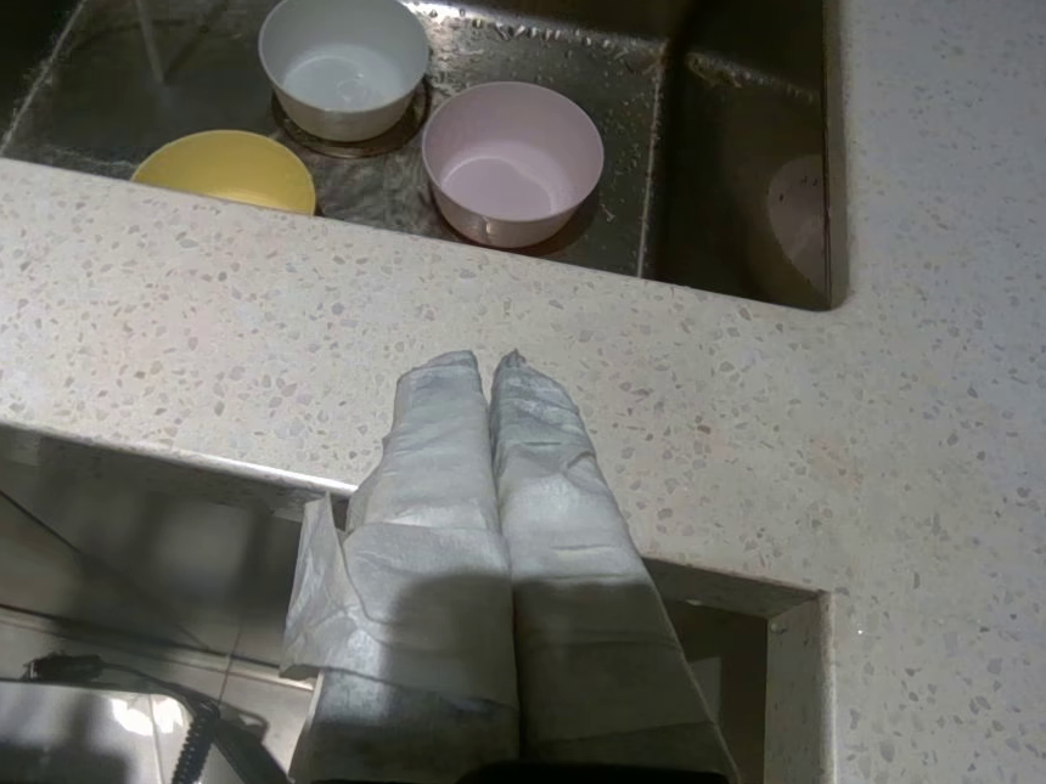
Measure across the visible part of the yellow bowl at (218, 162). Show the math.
True size ≈ 10.7 cm
Endpoints: (156, 151), (312, 179)
Size in the image = √((312 − 156)² + (179 − 151)²) = 158 px
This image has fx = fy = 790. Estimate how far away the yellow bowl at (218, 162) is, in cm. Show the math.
Distance = focal length × true size ÷ size in the image = 790 × 10.7 ÷ 158 = 53.5 cm
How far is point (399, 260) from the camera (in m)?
0.274
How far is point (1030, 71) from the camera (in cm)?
32.3
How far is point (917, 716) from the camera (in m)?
0.218
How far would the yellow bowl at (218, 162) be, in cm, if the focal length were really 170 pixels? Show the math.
Distance = focal length × true size ÷ size in the image = 170 × 10.7 ÷ 158 = 11.5 cm
